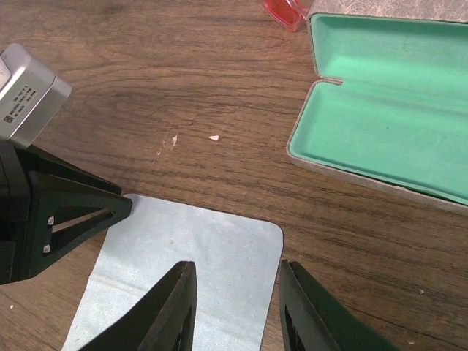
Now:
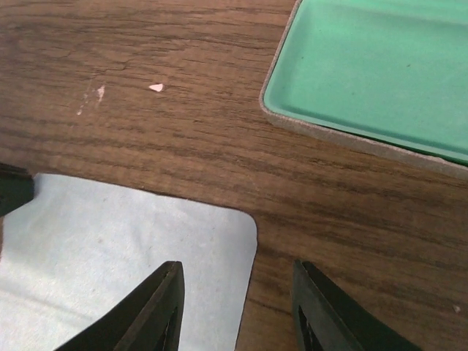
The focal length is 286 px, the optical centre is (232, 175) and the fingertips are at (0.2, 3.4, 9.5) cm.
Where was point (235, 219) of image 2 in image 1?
[267, 228]
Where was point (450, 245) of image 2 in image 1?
[417, 248]
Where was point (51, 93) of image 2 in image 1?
[139, 139]
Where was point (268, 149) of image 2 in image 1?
[291, 181]
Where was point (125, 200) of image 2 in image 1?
[190, 214]
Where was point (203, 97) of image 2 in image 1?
[247, 145]
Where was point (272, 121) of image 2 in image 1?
[294, 162]
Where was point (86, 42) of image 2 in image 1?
[165, 106]
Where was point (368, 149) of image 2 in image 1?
[358, 182]
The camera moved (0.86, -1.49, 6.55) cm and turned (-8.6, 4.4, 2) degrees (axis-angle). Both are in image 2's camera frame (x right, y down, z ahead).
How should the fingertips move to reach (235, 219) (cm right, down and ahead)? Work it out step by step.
Same point in image 1: (267, 228)
Lens distortion: small
Without the rotation = (267, 228) rotated by (8.6, -4.4, -2) degrees = (246, 183)
Parallax in y = 183 − 219 = -36 px
Pixels from centre = 183 − 175 = 8 px
Depth = (focal length × move down − pixels from centre × move ahead) ÷ parallax = (286 × (-1.49) − 8 × 6.55) ÷ (-36) = (-426.14 − 52.4) ÷ (-36) = -478.54 ÷ (-36) = 13.3 cm
Right of the camera = (x − centre x) × depth ÷ focal length = (235 − 232) × 13.3 ÷ 286 = 0.1 cm
Down from the camera = (y − centre y) × depth ÷ focal length = (219 − 175) × 13.3 ÷ 286 = 2.0 cm
Offset = (right, down, depth) − fingertips = (0.1, 2.0, 13.3) − (0.2, 3.4, 9.5) = (-0.1, -1.4, 3.8) cm
Between the fingers? no
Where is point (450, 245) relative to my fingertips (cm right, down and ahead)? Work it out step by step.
Same point in image 1: (417, 248)
Lens distortion: small
Without the rotation = (417, 248) rotated by (8.6, -4.4, -2) degrees = (385, 196)
Parallax in x = 385 − 450 = -65 px
Pixels from centre = 385 − 232 = 153 px
Depth = (focal length × move right − pixels from centre × move ahead) ÷ parallax = (286 × 0.86 − 153 × 6.55) ÷ (-65) = (245.96 − 1002.15) ÷ (-65) = -756.19 ÷ (-65) = 11.6 cm
Right of the camera ≈ 9.0 cm
Down from the camera ≈ 2.9 cm
Offset = (right, down, depth) − fingertips = (9.0, 2.9, 11.6) − (0.2, 3.4, 9.5) = (8.8, -0.5, 2.1) cm
Between the fingers? no
